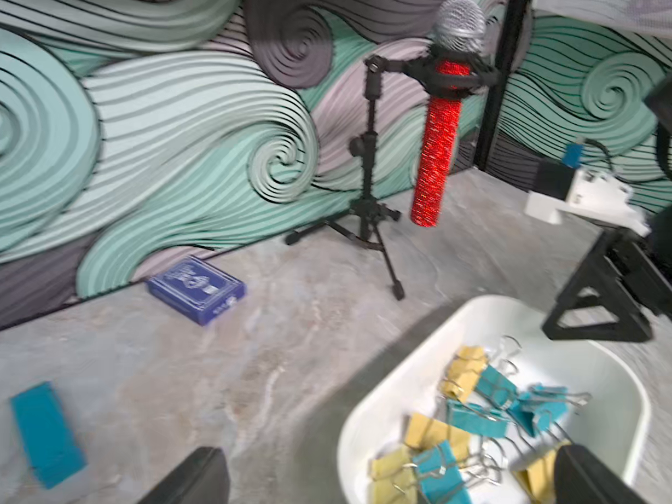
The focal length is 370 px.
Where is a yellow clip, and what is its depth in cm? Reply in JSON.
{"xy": [426, 432], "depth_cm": 31.1}
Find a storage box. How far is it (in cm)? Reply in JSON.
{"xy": [193, 286], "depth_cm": 40.9}
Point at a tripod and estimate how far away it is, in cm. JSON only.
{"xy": [368, 209], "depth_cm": 48.1}
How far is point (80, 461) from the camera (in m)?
0.273
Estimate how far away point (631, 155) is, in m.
0.688
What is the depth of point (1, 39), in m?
0.311
